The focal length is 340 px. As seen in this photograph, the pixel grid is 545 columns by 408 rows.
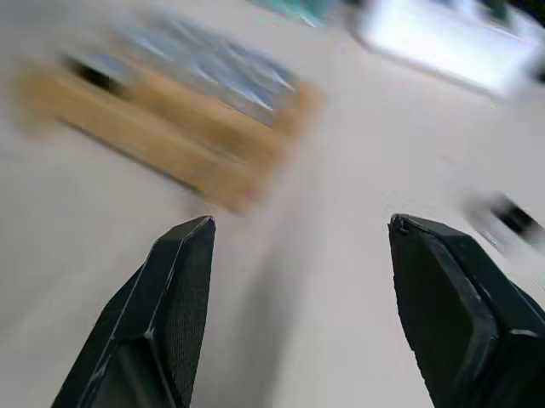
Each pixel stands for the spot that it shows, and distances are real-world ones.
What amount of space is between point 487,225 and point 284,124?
208 mm

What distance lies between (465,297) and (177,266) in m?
0.055

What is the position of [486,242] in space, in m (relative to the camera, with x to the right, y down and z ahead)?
(0.188, 0.035, 0.286)

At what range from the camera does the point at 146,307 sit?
0.199 ft

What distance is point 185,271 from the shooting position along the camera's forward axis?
0.232 ft

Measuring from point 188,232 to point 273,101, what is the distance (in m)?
0.221

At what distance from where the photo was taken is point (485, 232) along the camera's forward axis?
297 mm

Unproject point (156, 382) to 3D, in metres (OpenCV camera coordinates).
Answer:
(-0.020, 0.033, 0.060)

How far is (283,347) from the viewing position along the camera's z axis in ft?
0.566

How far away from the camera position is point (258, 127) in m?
0.269

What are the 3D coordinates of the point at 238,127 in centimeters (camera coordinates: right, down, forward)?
(-2.3, -5.9, 26.3)

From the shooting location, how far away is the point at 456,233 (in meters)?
0.076

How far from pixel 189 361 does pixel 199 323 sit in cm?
1.1

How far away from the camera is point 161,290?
6.3 cm

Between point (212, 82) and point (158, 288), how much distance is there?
0.800 ft

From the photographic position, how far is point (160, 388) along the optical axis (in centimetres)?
6.1

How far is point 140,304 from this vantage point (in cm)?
6.1

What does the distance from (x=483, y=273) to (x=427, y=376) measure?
0.027m
